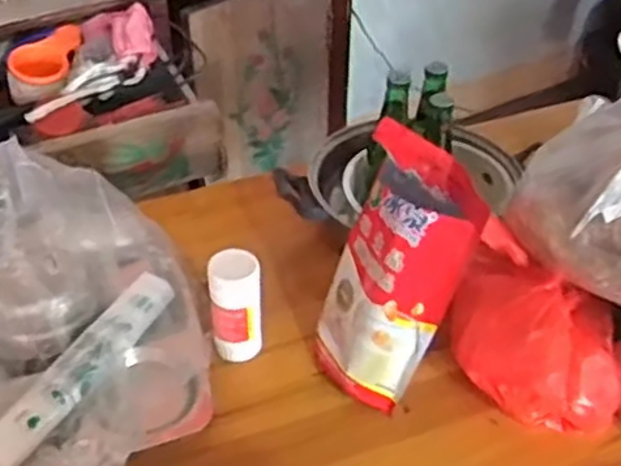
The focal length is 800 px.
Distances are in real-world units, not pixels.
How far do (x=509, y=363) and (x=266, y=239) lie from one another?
39.5 cm

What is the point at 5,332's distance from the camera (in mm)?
790

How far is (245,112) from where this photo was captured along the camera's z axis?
4.719 ft

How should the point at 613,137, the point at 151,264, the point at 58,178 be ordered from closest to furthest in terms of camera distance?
1. the point at 613,137
2. the point at 58,178
3. the point at 151,264

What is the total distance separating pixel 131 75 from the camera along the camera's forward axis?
114.3 cm

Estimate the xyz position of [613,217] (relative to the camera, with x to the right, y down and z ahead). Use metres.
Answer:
(0.260, -0.012, 0.694)

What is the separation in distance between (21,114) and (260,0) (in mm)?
438

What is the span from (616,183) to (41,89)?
0.78 meters

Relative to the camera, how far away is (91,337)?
2.681 ft

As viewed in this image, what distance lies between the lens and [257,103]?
57.10 inches

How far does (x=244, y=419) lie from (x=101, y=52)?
0.61 m

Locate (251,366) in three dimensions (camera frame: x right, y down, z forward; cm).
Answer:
(-6.3, 14.3, 84.4)

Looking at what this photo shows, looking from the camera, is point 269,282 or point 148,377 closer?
point 148,377

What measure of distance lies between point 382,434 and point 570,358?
0.652 ft

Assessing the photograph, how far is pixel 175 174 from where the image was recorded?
1.21m

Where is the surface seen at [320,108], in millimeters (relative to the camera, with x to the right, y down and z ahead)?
(18, -234, 1559)

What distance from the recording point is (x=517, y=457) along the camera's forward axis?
776 millimetres

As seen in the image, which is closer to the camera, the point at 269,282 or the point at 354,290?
the point at 354,290

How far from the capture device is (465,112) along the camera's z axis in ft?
8.17

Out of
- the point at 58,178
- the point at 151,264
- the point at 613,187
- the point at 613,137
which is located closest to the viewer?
the point at 613,187

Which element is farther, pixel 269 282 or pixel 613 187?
pixel 269 282

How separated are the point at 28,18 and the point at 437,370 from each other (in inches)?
31.85

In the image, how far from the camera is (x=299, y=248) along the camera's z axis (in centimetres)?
103.7
